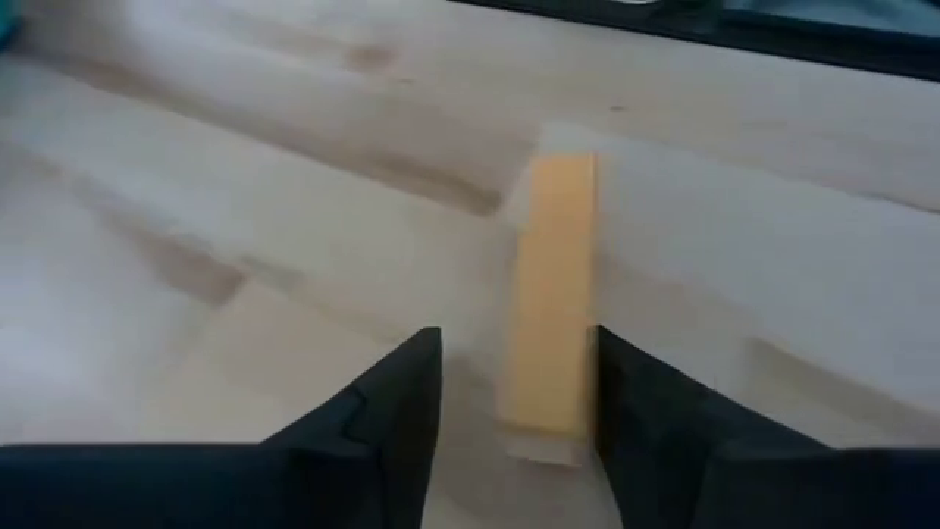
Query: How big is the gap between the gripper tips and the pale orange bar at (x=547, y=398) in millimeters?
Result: 26
